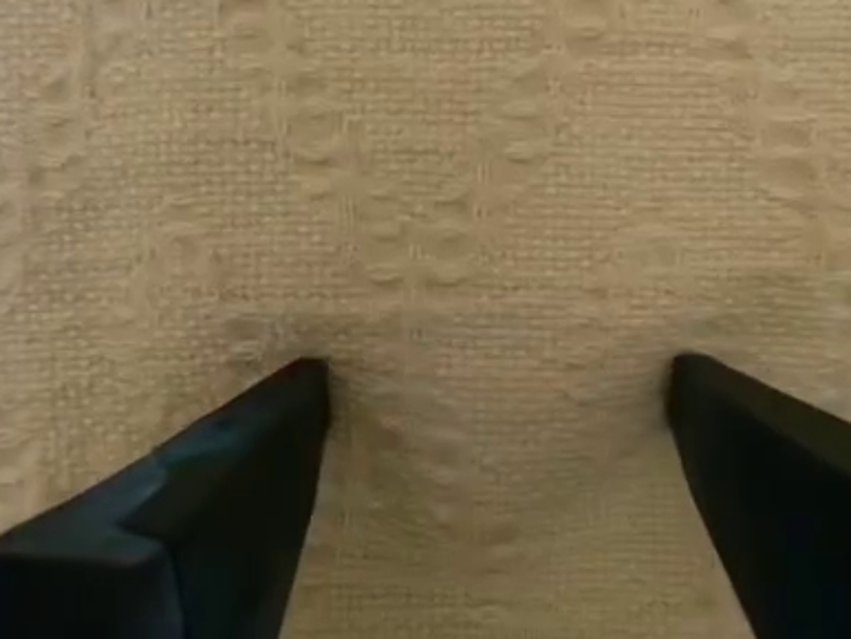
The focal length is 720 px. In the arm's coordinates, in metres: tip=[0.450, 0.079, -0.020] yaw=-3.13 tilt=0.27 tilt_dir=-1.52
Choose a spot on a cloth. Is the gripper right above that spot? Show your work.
Cloth: pixel (497, 393)
Going straight down, the gripper lands at: (502, 402)
Error right in the image ≈ -0.001 m
Error up in the image ≈ 0.002 m
Image right, in the arm's axes = (cos(yaw), sin(yaw)) = (cos(-3.13), sin(-3.13)) = (-1.000, -0.012)
Image up, in the arm's axes = (-sin(yaw), cos(yaw)) = (0.012, -1.000)
Move = error right · image right + error up · image up = -0.001 · (-1.000, -0.012) + 0.002 · (0.012, -1.000) = (0.001, -0.002) m
New position = tip + move = (0.450, 0.079) + (0.001, -0.002) = (0.451, 0.077) m
Length of the move = √(0.001² + (-0.002)²) = 0.002 m
Lined up (within 0.02 m)? 0.002 < 0.02, so yes
